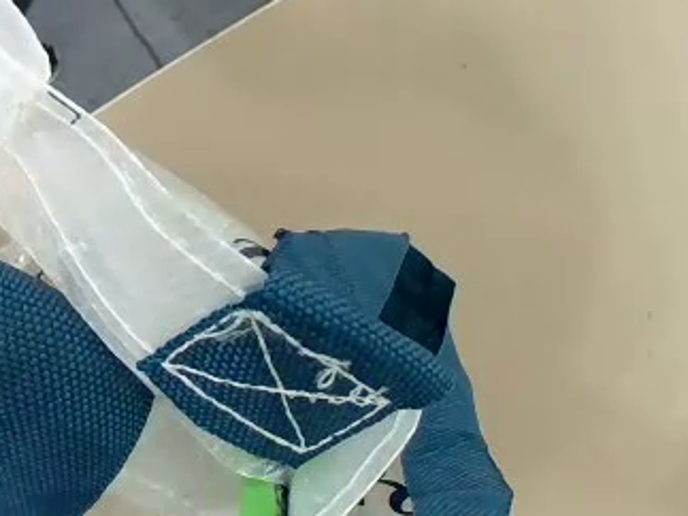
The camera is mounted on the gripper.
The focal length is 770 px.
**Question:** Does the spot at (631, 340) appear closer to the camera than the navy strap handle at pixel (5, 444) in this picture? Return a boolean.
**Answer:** False

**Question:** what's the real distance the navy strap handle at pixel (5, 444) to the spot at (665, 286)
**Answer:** Measured in 3D, the distance from the navy strap handle at pixel (5, 444) to the spot at (665, 286) is 48.6 cm.

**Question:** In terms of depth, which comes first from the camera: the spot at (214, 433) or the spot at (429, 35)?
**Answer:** Out of the spot at (214, 433) and the spot at (429, 35), closest to the camera is the spot at (214, 433).

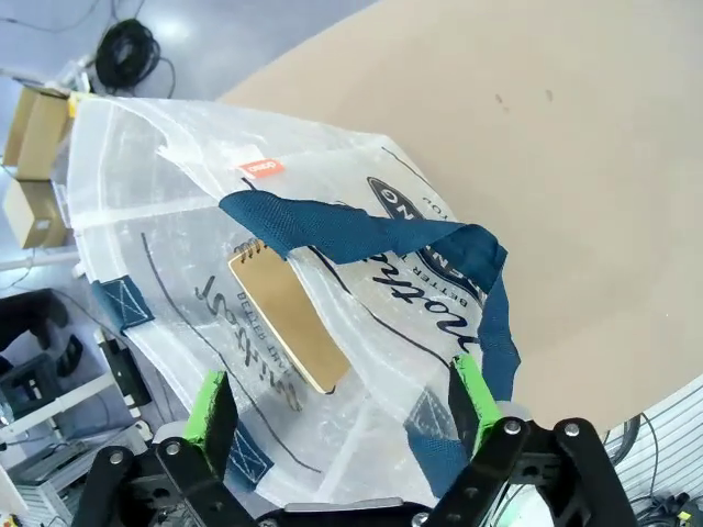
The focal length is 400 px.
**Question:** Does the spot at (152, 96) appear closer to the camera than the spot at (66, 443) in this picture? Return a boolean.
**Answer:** True

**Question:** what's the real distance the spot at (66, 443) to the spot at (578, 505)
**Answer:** Measured in 3D, the distance from the spot at (66, 443) to the spot at (578, 505) is 275.4 cm.

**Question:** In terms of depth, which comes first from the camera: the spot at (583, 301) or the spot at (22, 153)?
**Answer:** Out of the spot at (583, 301) and the spot at (22, 153), closest to the camera is the spot at (583, 301).

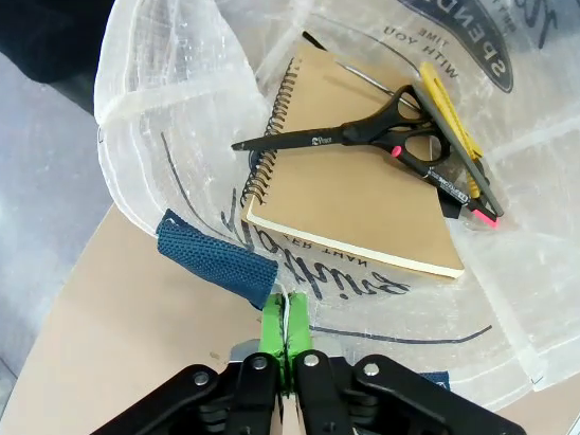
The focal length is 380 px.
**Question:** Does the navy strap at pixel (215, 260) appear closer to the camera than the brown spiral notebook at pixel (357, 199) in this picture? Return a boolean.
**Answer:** True

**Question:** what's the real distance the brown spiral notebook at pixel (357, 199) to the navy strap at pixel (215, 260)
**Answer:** Measured in 3D, the distance from the brown spiral notebook at pixel (357, 199) to the navy strap at pixel (215, 260) is 13.2 cm.

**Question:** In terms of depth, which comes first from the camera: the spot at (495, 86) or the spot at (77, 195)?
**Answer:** Out of the spot at (495, 86) and the spot at (77, 195), closest to the camera is the spot at (495, 86).

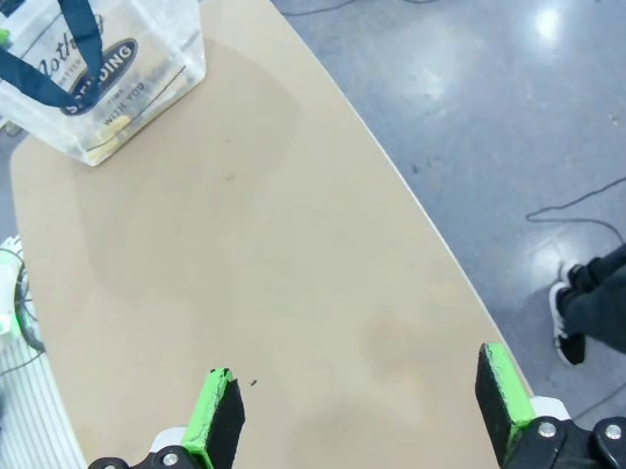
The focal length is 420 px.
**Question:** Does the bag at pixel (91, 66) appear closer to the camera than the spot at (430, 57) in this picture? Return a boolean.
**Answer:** True

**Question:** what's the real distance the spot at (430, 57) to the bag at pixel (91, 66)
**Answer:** Measured in 3D, the distance from the spot at (430, 57) to the bag at pixel (91, 66) is 141.5 cm.

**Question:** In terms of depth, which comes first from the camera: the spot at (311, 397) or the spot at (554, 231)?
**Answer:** Out of the spot at (311, 397) and the spot at (554, 231), closest to the camera is the spot at (311, 397).

